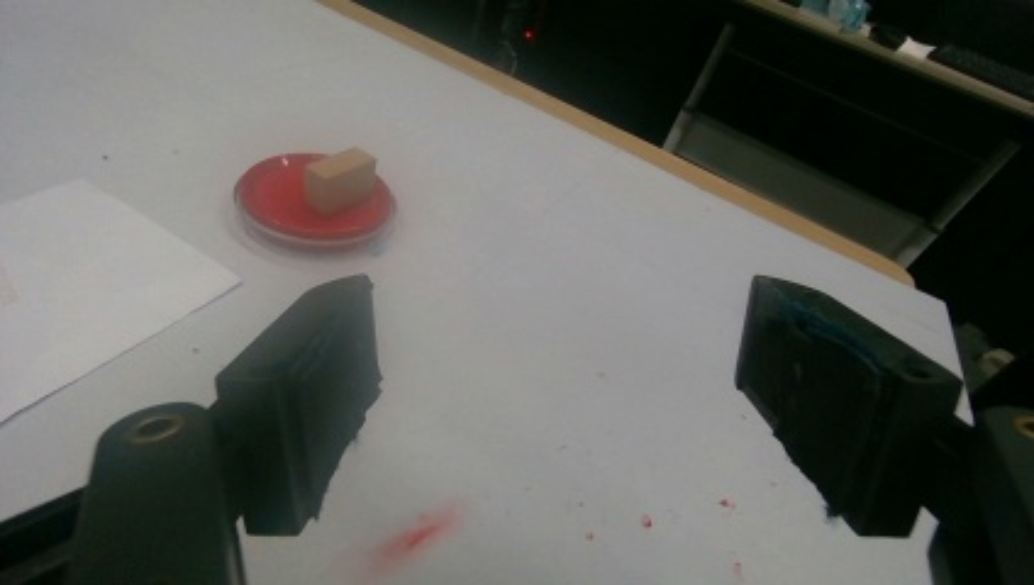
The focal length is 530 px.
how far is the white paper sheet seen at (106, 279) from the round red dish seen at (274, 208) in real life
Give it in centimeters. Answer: 7.5 centimeters
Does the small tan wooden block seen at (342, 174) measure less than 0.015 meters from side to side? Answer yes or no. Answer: No
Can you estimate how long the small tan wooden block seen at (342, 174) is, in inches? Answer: 1.5 inches
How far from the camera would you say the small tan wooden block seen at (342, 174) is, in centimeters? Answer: 25.7 centimeters
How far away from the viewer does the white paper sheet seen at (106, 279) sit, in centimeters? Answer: 21.8 centimeters
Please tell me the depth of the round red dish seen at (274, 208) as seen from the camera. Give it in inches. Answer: 10.2 inches
